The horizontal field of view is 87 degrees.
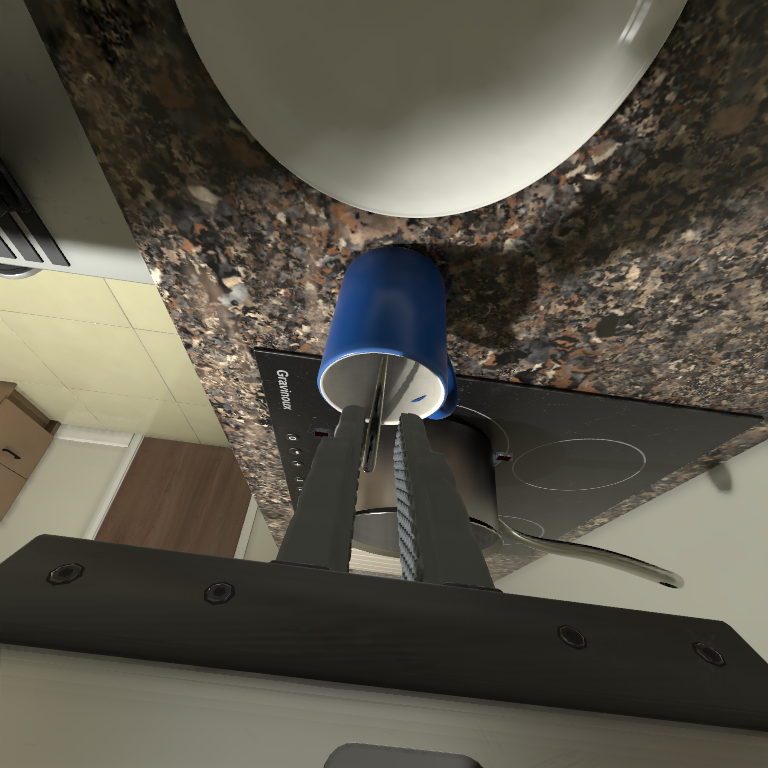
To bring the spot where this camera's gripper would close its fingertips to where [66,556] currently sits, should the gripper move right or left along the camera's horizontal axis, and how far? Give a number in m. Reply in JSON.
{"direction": "left", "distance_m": 0.051}

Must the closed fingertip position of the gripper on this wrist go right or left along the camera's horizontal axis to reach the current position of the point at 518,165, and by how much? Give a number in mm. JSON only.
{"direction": "right", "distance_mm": 71}

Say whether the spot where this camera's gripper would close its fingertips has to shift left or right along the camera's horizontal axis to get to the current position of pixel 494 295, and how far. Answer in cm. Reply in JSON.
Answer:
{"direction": "right", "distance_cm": 8.4}

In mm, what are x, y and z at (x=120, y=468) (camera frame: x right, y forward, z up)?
(-1626, 2493, -521)

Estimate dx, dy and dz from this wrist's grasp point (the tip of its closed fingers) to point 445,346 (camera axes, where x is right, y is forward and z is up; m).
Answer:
(0.040, 0.043, 0.047)

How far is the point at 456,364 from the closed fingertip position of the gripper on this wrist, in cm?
18.1

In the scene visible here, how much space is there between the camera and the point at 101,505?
2.359 meters

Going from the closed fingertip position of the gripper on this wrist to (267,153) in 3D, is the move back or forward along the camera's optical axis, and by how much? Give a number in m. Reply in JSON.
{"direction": "forward", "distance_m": 0.024}

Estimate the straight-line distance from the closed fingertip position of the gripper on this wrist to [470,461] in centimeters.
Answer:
22.5

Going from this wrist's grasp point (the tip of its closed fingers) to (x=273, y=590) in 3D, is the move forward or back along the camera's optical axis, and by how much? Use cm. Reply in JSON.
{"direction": "back", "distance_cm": 14.0}

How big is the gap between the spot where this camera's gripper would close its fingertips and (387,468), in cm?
19.7

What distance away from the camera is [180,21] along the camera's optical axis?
186mm

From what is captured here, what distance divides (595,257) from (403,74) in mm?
163

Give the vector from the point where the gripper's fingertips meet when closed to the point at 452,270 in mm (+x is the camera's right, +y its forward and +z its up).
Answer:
(50, 78, 104)

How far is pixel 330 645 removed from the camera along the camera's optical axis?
2.32 inches

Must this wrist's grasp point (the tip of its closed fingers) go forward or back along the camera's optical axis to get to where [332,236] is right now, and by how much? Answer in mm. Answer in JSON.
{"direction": "forward", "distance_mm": 64}

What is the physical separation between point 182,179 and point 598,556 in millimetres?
474

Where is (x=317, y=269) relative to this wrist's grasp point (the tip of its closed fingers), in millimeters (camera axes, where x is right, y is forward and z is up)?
(-46, 88, 108)

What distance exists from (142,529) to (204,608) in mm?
2758

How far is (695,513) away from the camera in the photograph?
0.501 m
